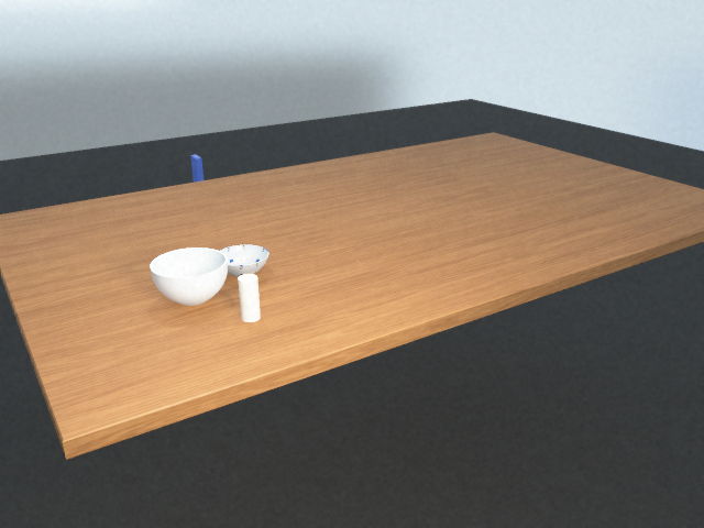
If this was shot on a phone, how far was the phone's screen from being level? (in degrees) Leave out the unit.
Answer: 66
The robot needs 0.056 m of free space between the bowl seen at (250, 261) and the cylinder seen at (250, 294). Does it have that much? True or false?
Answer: true
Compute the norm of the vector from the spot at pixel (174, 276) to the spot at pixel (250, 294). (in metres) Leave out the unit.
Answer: 0.192
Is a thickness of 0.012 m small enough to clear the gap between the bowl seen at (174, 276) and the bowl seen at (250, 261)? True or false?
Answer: true
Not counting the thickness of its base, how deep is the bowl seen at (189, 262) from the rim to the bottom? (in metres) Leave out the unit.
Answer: 0.066
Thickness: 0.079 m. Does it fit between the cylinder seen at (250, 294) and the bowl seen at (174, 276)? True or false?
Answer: false
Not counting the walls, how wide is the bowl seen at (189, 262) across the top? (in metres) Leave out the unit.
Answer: 0.120
